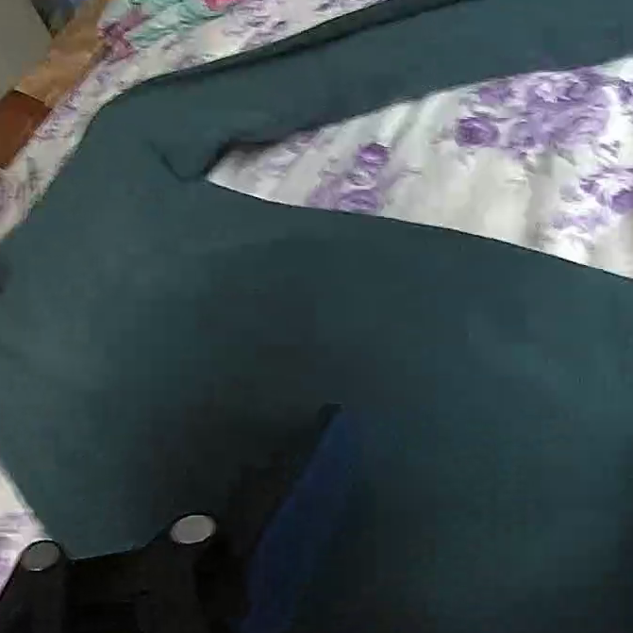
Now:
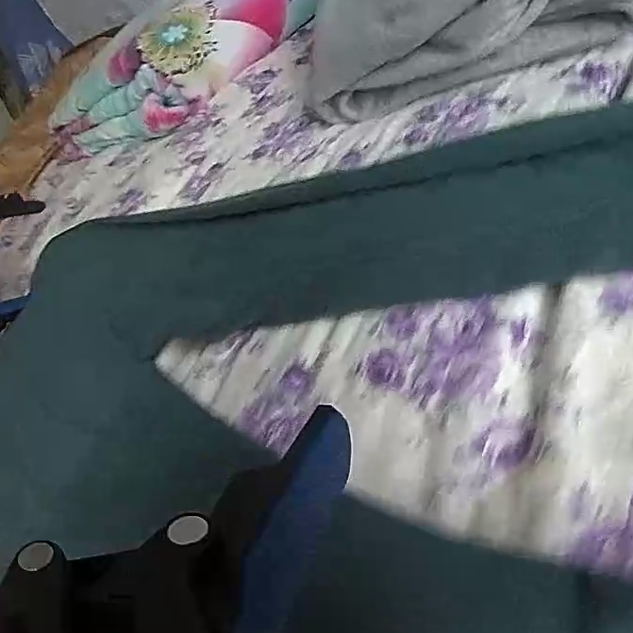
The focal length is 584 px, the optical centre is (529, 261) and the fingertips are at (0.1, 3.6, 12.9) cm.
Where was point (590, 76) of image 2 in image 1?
out of view
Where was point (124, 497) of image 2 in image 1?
[160, 309]
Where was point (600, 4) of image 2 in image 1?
out of view
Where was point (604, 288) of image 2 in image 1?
out of view
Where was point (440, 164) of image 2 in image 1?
out of view
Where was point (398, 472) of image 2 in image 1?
[495, 216]
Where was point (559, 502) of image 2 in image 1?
out of view
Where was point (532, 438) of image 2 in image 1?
out of view
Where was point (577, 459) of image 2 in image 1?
out of view
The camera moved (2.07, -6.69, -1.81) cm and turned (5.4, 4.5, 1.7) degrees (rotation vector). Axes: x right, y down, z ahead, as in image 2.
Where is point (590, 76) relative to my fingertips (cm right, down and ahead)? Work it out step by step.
In image 1: out of view, so can't triangulate
Depth ≈ 33.3 cm
Right of the camera ≈ 3.6 cm
Down from the camera ≈ -11.0 cm
Offset = (right, down, depth) − fingertips = (3.6, -11.0, 33.3) − (0.1, 3.6, 12.9) = (3.5, -14.6, 20.4) cm
Between the fingers? no
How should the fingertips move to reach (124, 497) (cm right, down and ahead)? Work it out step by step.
In image 1: (160, 309)
Lens distortion: too large to triangulate
Depth ≈ 20.2 cm
Right of the camera ≈ -18.4 cm
Down from the camera ≈ 10.7 cm
Offset = (right, down, depth) − fingertips = (-18.4, 10.7, 20.2) − (0.1, 3.6, 12.9) = (-18.5, 7.1, 7.3) cm
Between the fingers? no
